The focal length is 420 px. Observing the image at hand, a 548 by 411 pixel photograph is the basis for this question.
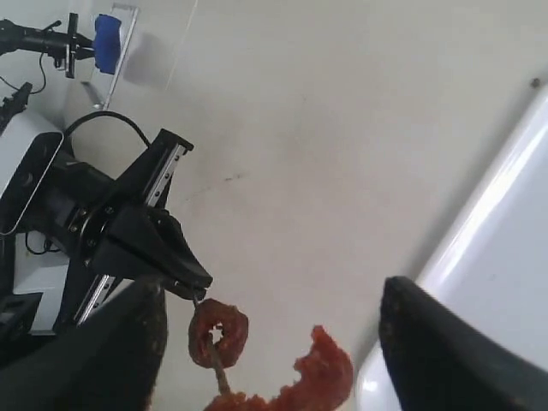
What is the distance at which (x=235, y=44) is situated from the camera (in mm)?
610

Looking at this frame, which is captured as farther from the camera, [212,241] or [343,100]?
[212,241]

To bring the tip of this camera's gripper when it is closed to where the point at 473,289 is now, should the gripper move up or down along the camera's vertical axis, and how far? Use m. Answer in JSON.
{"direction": "down", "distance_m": 0.028}

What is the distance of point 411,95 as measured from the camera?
1.085ft

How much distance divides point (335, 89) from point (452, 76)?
0.408 feet

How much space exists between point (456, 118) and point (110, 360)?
0.28 meters

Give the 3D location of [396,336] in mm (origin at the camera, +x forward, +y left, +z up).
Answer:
(101, -29, -35)

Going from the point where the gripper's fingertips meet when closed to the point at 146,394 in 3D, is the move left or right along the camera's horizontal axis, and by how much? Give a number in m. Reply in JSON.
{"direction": "left", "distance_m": 0.029}

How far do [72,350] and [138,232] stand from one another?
0.654 feet

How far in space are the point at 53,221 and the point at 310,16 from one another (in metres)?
0.34

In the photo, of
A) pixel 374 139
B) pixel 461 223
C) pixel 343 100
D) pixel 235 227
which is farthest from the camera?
pixel 235 227

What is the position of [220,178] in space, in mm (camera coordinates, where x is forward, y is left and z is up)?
(554, 68, 14)

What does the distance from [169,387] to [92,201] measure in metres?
0.35

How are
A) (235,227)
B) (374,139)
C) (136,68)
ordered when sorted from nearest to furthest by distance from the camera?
(374,139), (235,227), (136,68)

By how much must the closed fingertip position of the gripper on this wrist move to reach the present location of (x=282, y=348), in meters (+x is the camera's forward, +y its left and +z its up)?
(0.261, -0.009, -0.112)

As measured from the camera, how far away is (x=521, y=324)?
0.23 meters

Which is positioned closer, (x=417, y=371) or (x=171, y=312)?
(x=417, y=371)

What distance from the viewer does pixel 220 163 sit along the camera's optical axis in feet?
1.85

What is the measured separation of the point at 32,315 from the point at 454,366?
1493 mm

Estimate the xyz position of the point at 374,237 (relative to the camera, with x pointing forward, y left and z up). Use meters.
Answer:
(0.326, -0.079, -0.038)

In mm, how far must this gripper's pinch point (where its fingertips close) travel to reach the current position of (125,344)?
46

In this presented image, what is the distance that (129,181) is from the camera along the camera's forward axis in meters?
0.30

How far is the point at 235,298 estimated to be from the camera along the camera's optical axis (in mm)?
460

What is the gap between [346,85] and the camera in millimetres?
397

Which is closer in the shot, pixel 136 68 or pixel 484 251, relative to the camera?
pixel 484 251

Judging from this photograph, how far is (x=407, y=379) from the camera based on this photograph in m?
0.10

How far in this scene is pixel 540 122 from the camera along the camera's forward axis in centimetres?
24.2
